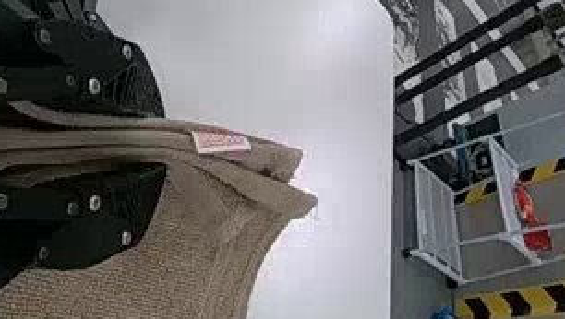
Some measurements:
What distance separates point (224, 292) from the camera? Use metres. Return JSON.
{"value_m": 0.27}

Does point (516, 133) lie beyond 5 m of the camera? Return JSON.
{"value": false}

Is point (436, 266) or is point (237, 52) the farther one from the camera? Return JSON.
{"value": "point (436, 266)"}

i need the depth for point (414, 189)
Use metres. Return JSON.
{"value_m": 2.17}

